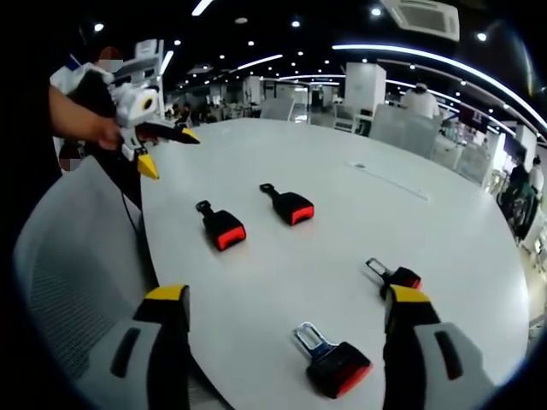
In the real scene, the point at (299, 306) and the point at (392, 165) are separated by 64.6 cm, point to point.
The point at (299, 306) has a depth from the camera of 18.5 cm.
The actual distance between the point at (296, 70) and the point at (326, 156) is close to 693.5 cm.
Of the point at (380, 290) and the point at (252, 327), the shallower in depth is the point at (252, 327).
